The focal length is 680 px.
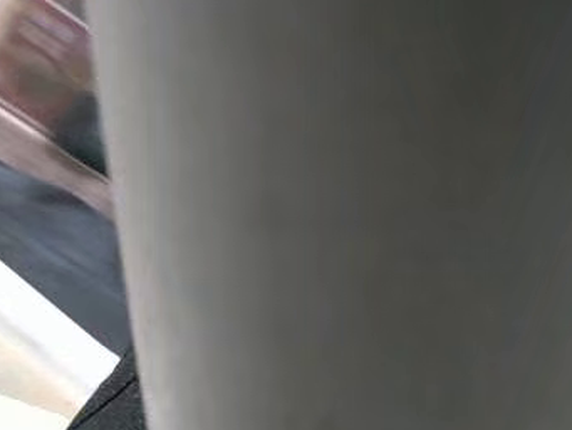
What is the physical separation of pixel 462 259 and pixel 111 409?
4.6cm

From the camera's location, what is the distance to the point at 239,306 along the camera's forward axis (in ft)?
0.168

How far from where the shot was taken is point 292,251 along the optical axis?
0.048 metres

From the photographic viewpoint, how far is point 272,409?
0.054 m

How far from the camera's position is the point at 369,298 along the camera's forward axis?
4.7cm

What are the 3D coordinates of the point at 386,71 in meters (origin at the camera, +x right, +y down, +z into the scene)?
(0.006, -0.009, 0.042)

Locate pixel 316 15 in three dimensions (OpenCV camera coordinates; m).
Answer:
(0.002, -0.012, 0.042)

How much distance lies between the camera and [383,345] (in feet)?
0.160

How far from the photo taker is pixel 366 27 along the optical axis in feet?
0.136

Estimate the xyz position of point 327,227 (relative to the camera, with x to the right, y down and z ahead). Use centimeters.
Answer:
(0.3, 0.1, 4.6)

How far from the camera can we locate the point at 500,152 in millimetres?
42

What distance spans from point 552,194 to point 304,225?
0.054 feet

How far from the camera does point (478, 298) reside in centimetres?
4.6

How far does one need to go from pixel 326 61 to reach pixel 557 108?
0.015 meters

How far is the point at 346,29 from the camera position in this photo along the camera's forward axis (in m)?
0.042
